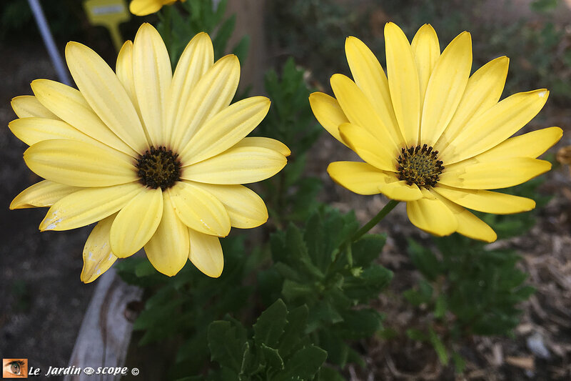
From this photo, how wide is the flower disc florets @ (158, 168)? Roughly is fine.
11 millimeters
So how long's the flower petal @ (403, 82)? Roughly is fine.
31 millimeters
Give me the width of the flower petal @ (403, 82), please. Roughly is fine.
8 millimeters
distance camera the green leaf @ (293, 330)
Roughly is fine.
174 millimeters
